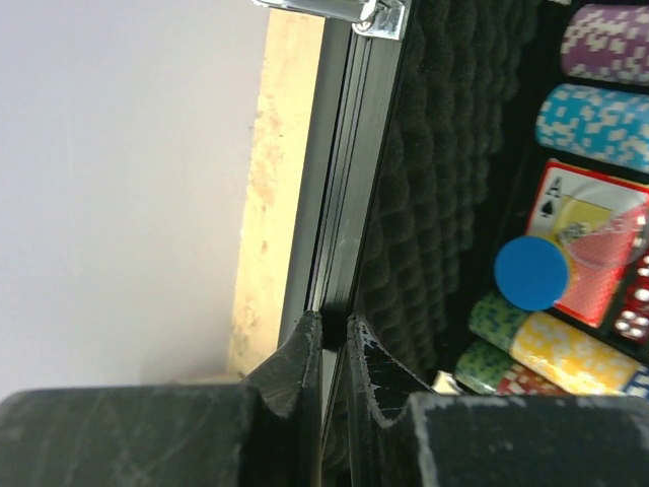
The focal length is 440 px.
what is distance of point <226, 69> to the camera
[A] 121.0 centimeters
[B] 13.3 centimeters
[C] 27.8 centimeters
[D] 58.0 centimeters
-> D
Work out which of point <281, 468> and point <72, 340> is closer to the camera.
[A] point <281, 468>
[B] point <72, 340>
-> A
How far does point <610, 73> lie from the point of view of this shot?
[A] 60.5 centimeters
[B] 15.1 centimeters
[C] 38.1 centimeters
[D] 23.9 centimeters
-> D
Q: distance between point <226, 69> and point <39, 346>?
[A] 93.8 centimeters
[B] 200.2 centimeters
[C] 427.2 centimeters
[D] 44.0 centimeters
-> D
Which is the more distant of point <39, 346> and point <9, 199>?
[A] point <39, 346>
[B] point <9, 199>
-> A
